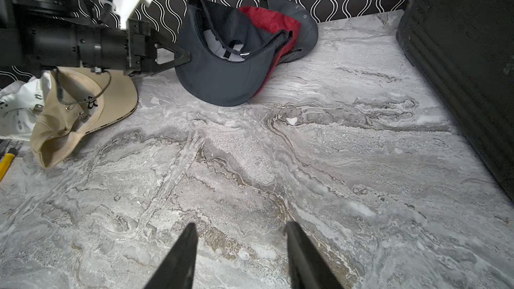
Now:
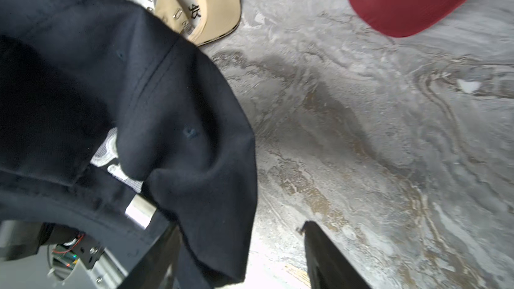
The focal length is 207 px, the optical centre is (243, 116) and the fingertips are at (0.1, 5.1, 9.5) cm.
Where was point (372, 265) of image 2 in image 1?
[264, 275]
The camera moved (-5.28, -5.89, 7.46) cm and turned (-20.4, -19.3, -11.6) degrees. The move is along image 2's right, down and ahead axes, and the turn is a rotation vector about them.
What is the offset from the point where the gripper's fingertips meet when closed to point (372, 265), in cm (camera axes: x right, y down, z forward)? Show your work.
Match in image 1: (264, 275)
Lens distortion: small
Without the rotation = (264, 275) rotated by (20.4, 19.3, 11.6) degrees = (306, 193)
Disparity in y = 193 - 265 = -72 px
Pixels from centre = 193 - 116 = 77 px
Depth = (focal length · move down - pixels from centre · move ahead) / disparity = (207 · (-5.89) - 77 · 7.46) / (-72) = (-1219.23 - 574.42) / (-72) = -1793.65 / (-72) = 24.9 cm
Right of the camera ≈ 15.5 cm
Down from the camera ≈ 16.8 cm
Offset = (right, down, depth) - fingertips = (15.5, 16.8, 24.9) - (0.1, 5.1, 9.5) = (15.4, 11.7, 15.4) cm
Between the fingers? no
